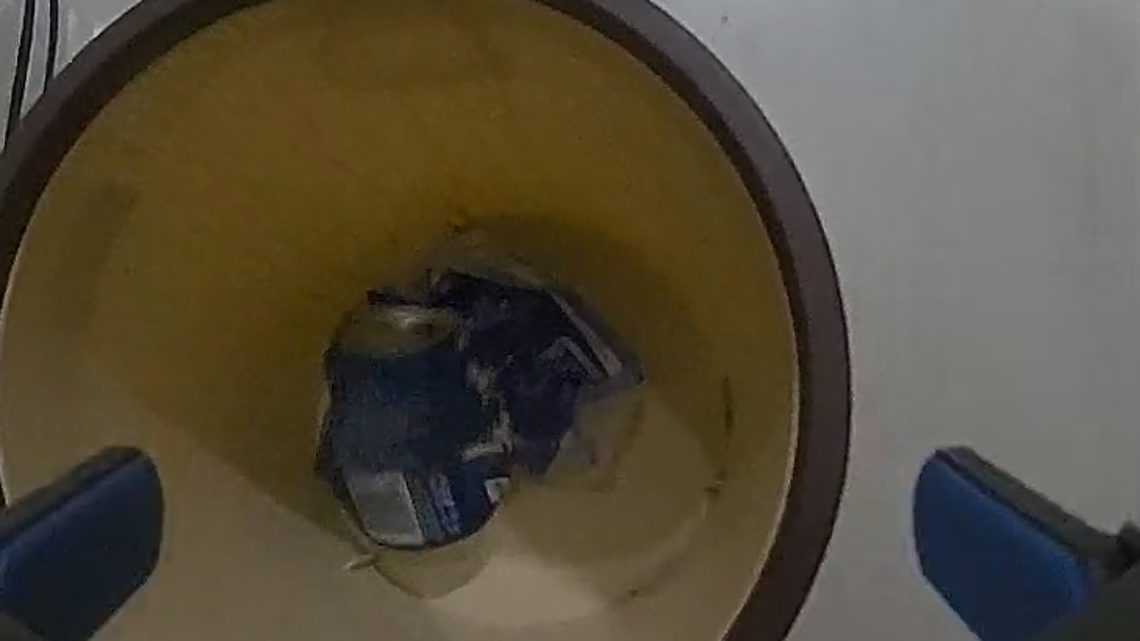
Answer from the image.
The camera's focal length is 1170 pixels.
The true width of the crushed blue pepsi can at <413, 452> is 8.4 centimetres.
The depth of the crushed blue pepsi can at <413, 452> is 51.2 centimetres.
